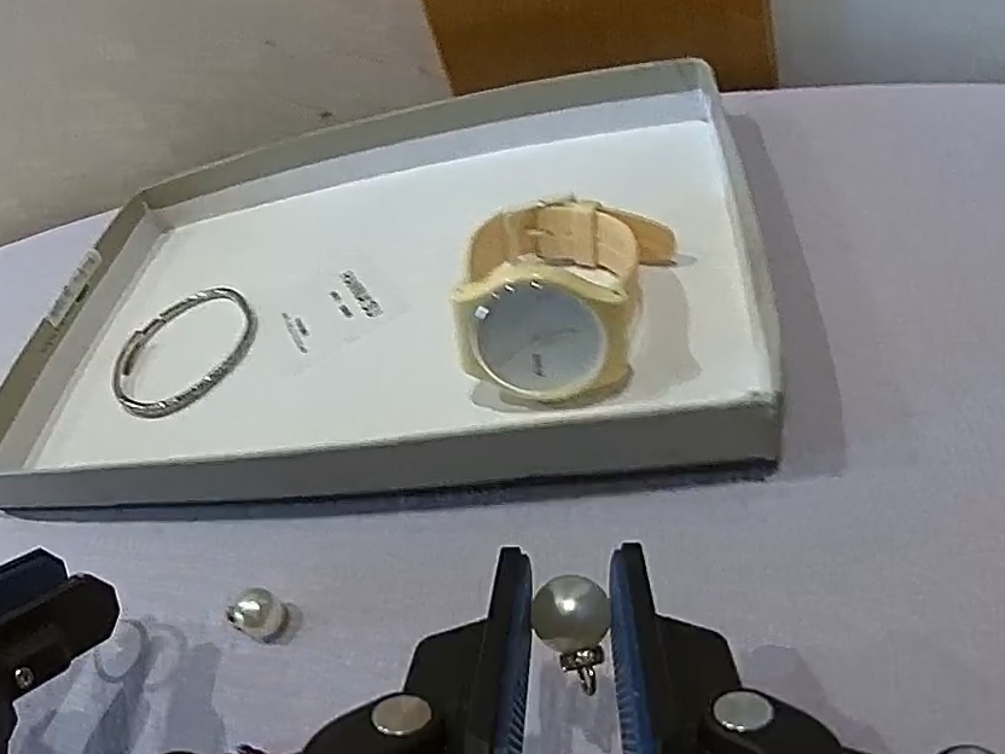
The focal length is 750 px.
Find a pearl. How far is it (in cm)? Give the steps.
Location: (569, 609)
Opposite edges: (571, 575), (571, 654)
Size in the image = 654 - 575 = 79 px
Real size ~ 1.4 cm
Distance = focal length * real size / size in the image = 750 * 1.4 / 79 = 13.3 cm
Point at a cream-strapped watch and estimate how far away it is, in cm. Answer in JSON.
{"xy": [549, 299], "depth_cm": 18.9}
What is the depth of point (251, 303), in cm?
28.6
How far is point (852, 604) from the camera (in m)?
0.155
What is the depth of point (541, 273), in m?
0.187
